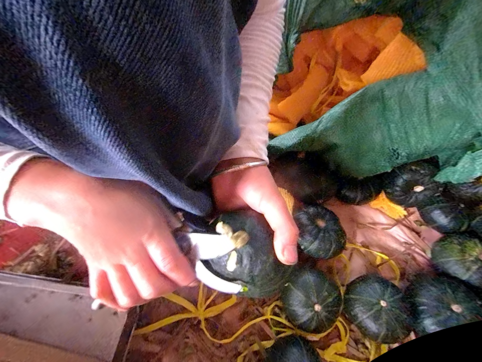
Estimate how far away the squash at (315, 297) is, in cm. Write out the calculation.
Edges: (311, 268), (311, 333)
True size ≈ 10.6 cm
Size in the image = 333 - 268 = 65 px
Focal length ≈ 210 px
Distance from the camera = focal length × true size / size in the image = 210 × 10.6 / 65 = 34.2 cm
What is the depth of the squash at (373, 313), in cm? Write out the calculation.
Edges: (377, 274), (377, 342)
True size ≈ 10.8 cm
Size in the image = 342 - 274 = 68 px
Distance from the camera = focal length × true size / size in the image = 210 × 10.8 / 68 = 33.4 cm
